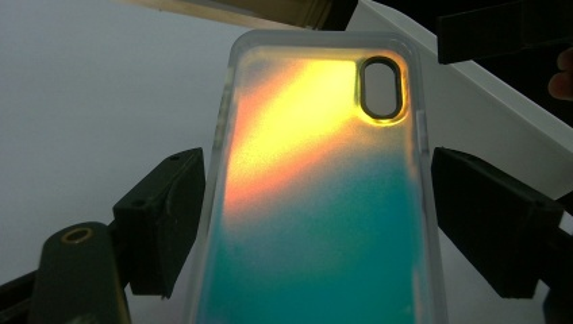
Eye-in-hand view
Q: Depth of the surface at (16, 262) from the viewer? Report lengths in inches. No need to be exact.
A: ~5 in
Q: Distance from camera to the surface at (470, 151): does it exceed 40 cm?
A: No
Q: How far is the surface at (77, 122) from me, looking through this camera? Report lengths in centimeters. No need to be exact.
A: ~18 cm
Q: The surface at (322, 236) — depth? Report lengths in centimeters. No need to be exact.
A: ~8 cm
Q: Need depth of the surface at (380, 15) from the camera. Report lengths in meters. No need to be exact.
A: ~0.31 m
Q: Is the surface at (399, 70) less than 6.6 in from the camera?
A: Yes
